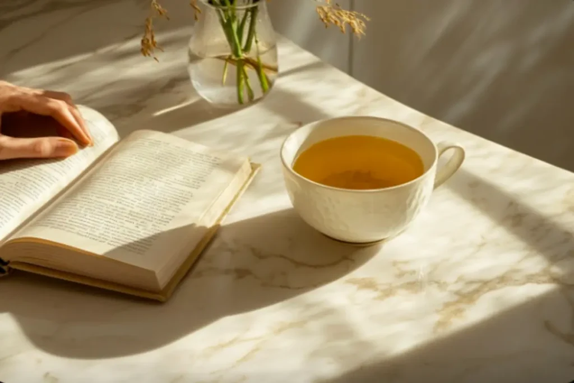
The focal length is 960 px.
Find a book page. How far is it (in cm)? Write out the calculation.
Position in the image: (139, 199)
Edges: (15, 236), (246, 158)
Size in pixels = sqrt((246 - 15)^2 + (236 - 158)^2) = 244 px
Physical size ≈ 16.8 cm
Depth = focal length * physical size / size in pixels = 960 * 16.8 / 244 = 66.1 cm
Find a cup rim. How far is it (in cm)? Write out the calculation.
Position in the image: (357, 190)
Edges: (279, 153), (438, 154)
Size in pixels = sqrt((438 - 279)^2 + (154 - 153)^2) = 159 px
Physical size ≈ 10.2 cm
Depth = focal length * physical size / size in pixels = 960 * 10.2 / 159 = 61.6 cm
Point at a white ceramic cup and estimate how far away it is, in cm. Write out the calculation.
Position in the image: (370, 202)
Edges: (287, 190), (458, 168)
Size in pixels = sqrt((458 - 287)^2 + (190 - 168)^2) = 172 px
Physical size ≈ 11.1 cm
Depth = focal length * physical size / size in pixels = 960 * 11.1 / 172 = 62.0 cm
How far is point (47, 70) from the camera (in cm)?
90.7
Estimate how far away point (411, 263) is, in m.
0.63
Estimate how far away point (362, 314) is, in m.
0.60
